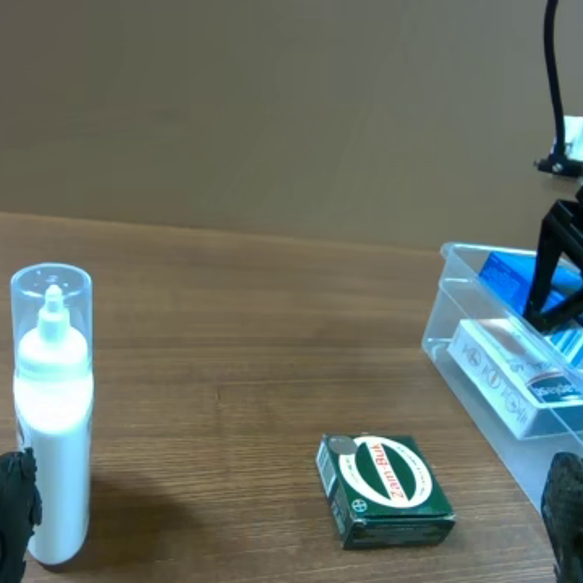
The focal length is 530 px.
**Distance between the green box @ (x=387, y=502) and the bottle @ (x=54, y=382) please
a. 0.281 meters
b. 0.185 meters
c. 0.122 meters
d. 0.081 meters**
b. 0.185 meters

**Set the gripper width for the green box @ (x=387, y=502): how wide is it?
a. 0.065 meters
b. 0.035 meters**
a. 0.065 meters

**Which is the closer of the two, the green box @ (x=387, y=502) or the bottle @ (x=54, y=382)?
a. the green box
b. the bottle**
b. the bottle

